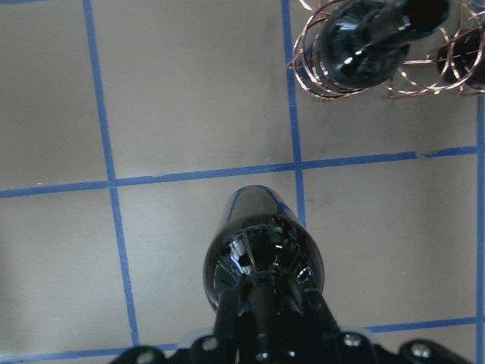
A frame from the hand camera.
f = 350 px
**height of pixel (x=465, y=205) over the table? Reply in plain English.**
Its height is 0.0in.

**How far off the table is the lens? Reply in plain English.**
The camera is at 17.9in.

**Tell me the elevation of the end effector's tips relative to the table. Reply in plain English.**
The drop is 12.0in.

